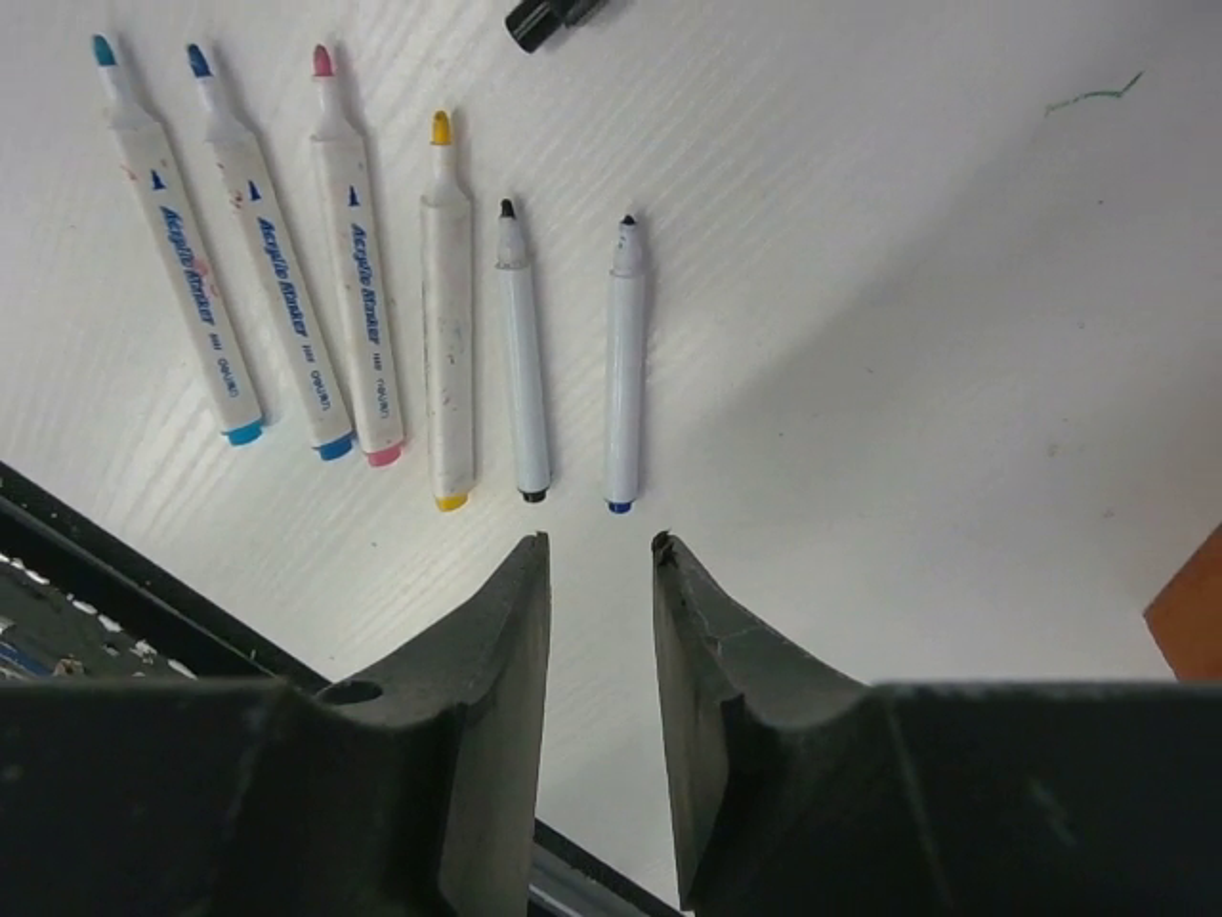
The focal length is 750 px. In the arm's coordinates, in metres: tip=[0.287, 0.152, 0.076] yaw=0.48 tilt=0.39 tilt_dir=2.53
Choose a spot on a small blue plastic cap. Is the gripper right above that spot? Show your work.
Small blue plastic cap: at (239, 438)
Going straight down, the gripper lands at: (647, 402)
Error right in the picture ≈ -0.125 m
Error up in the picture ≈ -0.022 m
Picture right, in the arm's axes = (cos(yaw), sin(yaw)) = (cos(0.48), sin(0.48)) = (0.887, 0.462)
Picture up, in the arm's axes = (-sin(yaw), cos(yaw)) = (-0.462, 0.887)
Move = error right * picture right + error up * picture up = -0.125 * (0.887, 0.462) + (-0.022) * (-0.462, 0.887) = (-0.101, -0.077) m
Target = tip + move = (0.287, 0.152) + (-0.101, -0.077) = (0.186, 0.075) m
Distance to move = sqrt((-0.101)^2 + (-0.077)^2) = 0.127 m
Lined up (within 0.02 m)? 0.127 >= 0.02, so no
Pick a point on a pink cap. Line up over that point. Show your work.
Pink cap: at (388, 457)
Going straight down, the gripper lands at: (647, 402)
Error right in the picture ≈ -0.077 m
Error up in the picture ≈ -0.024 m
Picture right, in the arm's axes = (cos(yaw), sin(yaw)) = (cos(0.48), sin(0.48)) = (0.887, 0.462)
Picture up, in the arm's axes = (-sin(yaw), cos(yaw)) = (-0.462, 0.887)
Move = error right * picture right + error up * picture up = -0.077 * (0.887, 0.462) + (-0.024) * (-0.462, 0.887) = (-0.057, -0.057) m
Target = tip + move = (0.287, 0.152) + (-0.057, -0.057) = (0.230, 0.095) m
Distance to move = sqrt((-0.057)^2 + (-0.057)^2) = 0.081 m
Lined up before moving (within 0.02 m)? 0.081 >= 0.02, so no
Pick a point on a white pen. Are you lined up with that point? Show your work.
White pen: at (520, 319)
Going straight down, the gripper lands at: (647, 402)
Error right in the picture ≈ -0.033 m
Error up in the picture ≈ 0.023 m
Picture right, in the arm's axes = (cos(yaw), sin(yaw)) = (cos(0.48), sin(0.48)) = (0.887, 0.462)
Picture up, in the arm's axes = (-sin(yaw), cos(yaw)) = (-0.462, 0.887)
Move = error right * picture right + error up * picture up = -0.033 * (0.887, 0.462) + 0.023 * (-0.462, 0.887) = (-0.040, 0.005) m
Target = tip + move = (0.287, 0.152) + (-0.040, 0.005) = (0.247, 0.157) m
Distance to move = sqrt((-0.040)^2 + 0.005^2) = 0.040 m
Lined up (within 0.02 m)? 0.040 >= 0.02, so no
